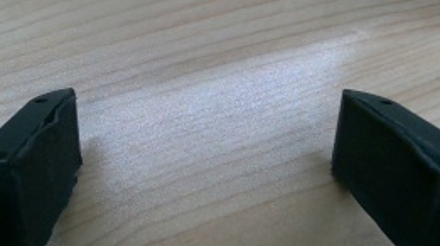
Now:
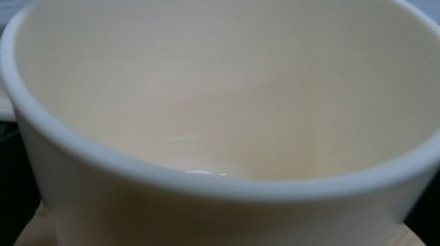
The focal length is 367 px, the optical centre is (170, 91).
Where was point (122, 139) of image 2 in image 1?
out of view
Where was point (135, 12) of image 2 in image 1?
out of view
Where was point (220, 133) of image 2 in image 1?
out of view
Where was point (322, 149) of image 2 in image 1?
out of view
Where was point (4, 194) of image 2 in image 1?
on the gripper
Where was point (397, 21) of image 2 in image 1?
out of view
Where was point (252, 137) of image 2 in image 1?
out of view
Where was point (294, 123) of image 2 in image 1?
out of view
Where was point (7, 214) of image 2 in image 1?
on the gripper
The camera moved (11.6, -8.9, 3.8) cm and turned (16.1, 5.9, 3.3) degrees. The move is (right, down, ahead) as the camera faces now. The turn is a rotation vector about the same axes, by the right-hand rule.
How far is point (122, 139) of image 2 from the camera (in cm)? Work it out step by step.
Same point in image 1: out of view, so can't triangulate
Estimated depth ≈ 12.1 cm
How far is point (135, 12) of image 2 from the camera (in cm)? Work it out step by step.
Same point in image 1: out of view, so can't triangulate
Estimated depth ≈ 10.3 cm
